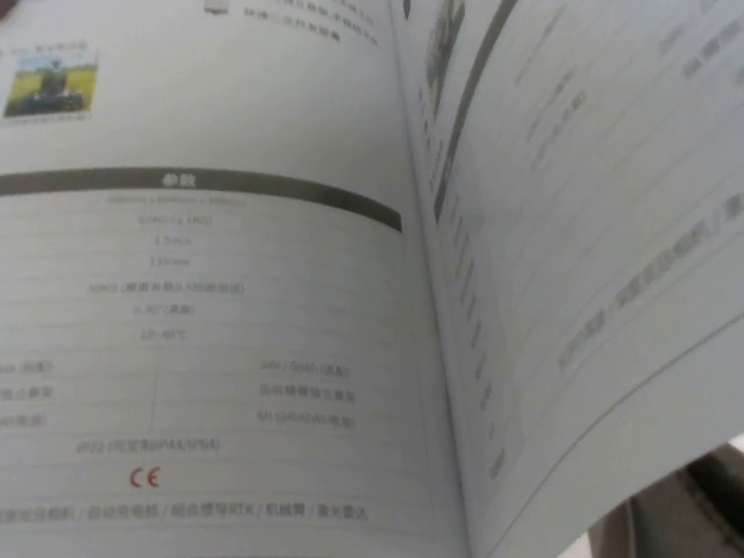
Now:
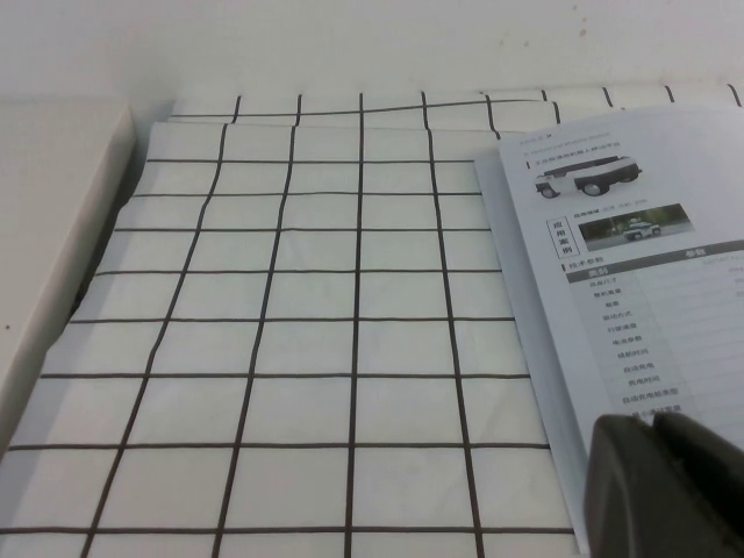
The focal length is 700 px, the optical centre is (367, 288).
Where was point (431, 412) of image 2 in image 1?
out of view
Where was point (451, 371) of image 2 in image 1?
out of view
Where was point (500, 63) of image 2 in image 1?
out of view
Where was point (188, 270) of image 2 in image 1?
out of view
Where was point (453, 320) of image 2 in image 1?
out of view
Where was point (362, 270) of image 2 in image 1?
out of view
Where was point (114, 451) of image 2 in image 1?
out of view
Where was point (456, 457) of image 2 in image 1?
out of view
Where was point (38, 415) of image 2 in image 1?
out of view
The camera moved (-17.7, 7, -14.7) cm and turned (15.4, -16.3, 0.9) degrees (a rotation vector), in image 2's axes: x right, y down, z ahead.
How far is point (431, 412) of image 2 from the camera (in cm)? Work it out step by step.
In image 1: out of view, so can't triangulate
Estimated depth ≈ 34.2 cm
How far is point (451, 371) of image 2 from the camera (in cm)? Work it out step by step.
In image 1: out of view, so can't triangulate
Estimated depth ≈ 35.7 cm
